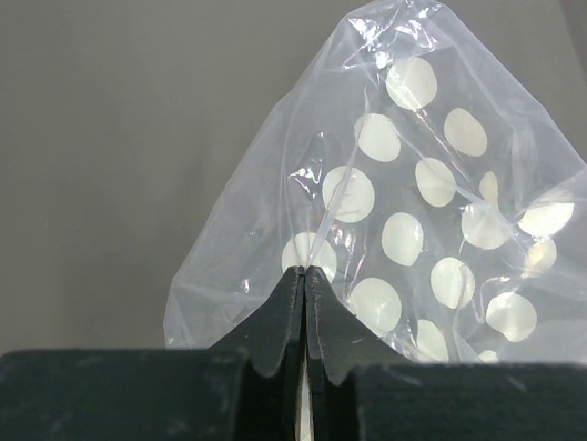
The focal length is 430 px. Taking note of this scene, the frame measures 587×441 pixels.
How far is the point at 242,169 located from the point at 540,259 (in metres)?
0.19

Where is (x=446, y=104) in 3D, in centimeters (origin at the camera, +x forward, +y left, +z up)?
(27.2, -9.7, 7.3)

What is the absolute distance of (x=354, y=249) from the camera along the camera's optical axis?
22.9 centimetres

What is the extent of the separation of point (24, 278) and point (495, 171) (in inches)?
10.41

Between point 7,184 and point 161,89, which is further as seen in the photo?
point 161,89

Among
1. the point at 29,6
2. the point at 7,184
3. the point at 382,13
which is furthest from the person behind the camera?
the point at 382,13

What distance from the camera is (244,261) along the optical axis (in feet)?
0.70

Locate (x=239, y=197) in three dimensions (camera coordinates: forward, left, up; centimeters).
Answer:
(22.4, 2.8, 1.2)

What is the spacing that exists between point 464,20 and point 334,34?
0.10 metres

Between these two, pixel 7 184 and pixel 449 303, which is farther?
pixel 449 303

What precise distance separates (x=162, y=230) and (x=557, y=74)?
0.30 meters

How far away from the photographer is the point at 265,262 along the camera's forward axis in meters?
0.21

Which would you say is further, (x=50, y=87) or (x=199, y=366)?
(x=50, y=87)

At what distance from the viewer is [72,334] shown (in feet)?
0.62

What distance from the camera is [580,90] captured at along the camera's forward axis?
0.31m

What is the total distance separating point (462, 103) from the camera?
276mm

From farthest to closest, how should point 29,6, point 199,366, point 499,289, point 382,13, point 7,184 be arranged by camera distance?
point 382,13, point 499,289, point 29,6, point 7,184, point 199,366

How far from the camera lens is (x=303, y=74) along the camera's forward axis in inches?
9.94

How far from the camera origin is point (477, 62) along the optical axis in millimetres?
289

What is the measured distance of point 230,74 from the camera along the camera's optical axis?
240 millimetres

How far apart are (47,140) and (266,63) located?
0.399 ft

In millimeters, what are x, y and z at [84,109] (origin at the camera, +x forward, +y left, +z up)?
(215, 103, 55)

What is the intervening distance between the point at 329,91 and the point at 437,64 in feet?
0.27
